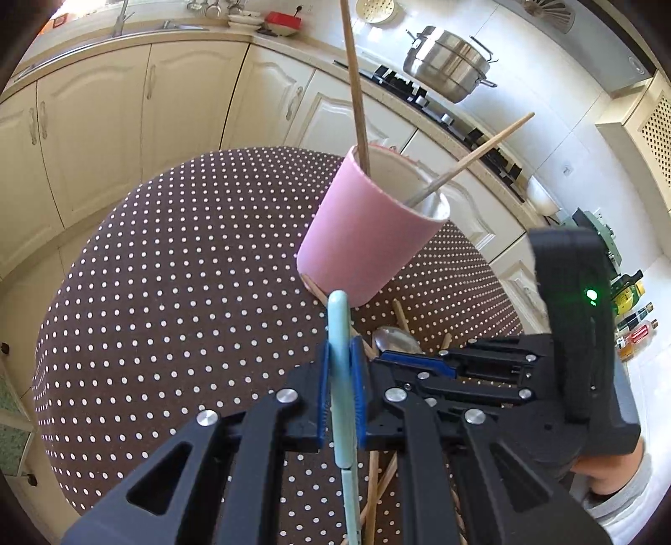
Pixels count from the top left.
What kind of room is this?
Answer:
A kitchen
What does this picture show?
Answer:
A black gripper holds a pale blue-green utensil over a polka-dot table, with a pink cup holding sticks and a kitchen behind it.
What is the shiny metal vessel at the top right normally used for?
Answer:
It is normally used for cooking food on a stove.
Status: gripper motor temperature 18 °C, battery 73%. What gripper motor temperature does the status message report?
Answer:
The gripper motor temperature is 18 °C.
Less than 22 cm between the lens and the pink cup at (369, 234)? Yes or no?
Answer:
yes
